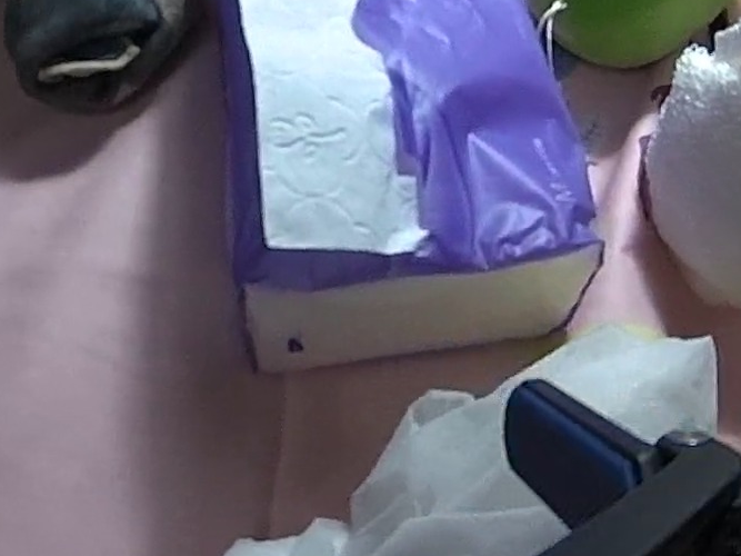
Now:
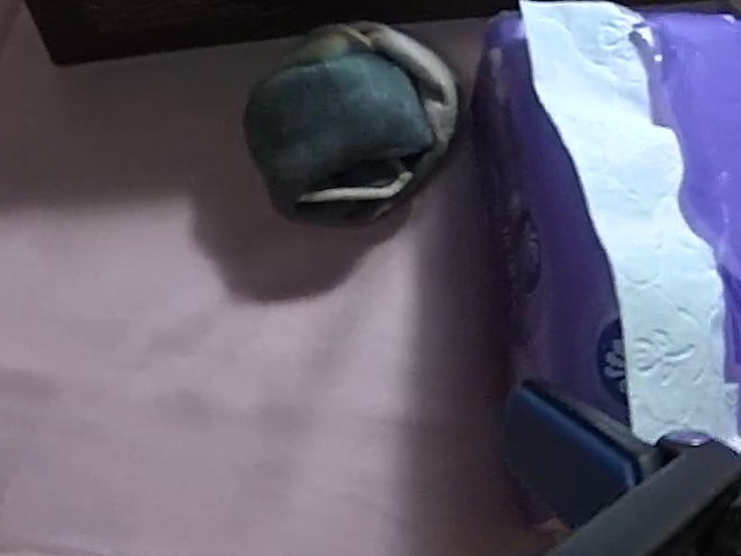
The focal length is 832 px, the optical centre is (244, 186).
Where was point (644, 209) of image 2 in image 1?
[309, 24]
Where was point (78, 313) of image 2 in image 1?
out of view
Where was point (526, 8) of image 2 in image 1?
out of view
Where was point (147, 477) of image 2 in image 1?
out of view
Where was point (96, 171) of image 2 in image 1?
out of view
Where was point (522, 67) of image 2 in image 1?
out of view
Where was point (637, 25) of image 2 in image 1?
out of view
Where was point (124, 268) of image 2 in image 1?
out of view
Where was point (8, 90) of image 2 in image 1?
out of view
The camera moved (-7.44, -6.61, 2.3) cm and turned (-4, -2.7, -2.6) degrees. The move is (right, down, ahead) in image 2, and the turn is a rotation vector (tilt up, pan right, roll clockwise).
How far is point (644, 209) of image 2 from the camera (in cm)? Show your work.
Same point in image 1: (309, 24)
Lens distortion: too large to triangulate
Estimated depth ≈ 20.1 cm
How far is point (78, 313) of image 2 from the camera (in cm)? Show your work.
Same point in image 1: out of view, so can't triangulate
Estimated depth ≈ 28.5 cm
